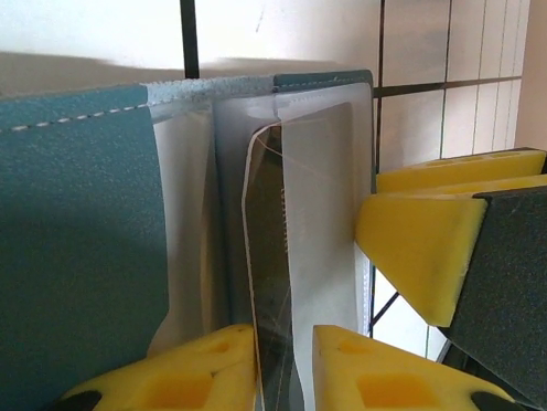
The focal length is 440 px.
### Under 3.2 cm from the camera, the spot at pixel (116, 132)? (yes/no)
No.

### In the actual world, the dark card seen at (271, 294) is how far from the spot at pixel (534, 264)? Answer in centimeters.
6.0 cm.

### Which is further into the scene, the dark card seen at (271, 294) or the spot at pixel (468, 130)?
The spot at pixel (468, 130).

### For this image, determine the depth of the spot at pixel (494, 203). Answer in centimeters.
9.9 cm.

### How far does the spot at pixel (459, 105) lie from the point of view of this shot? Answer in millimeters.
280 mm.

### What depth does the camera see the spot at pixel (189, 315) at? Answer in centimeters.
8.8 cm.

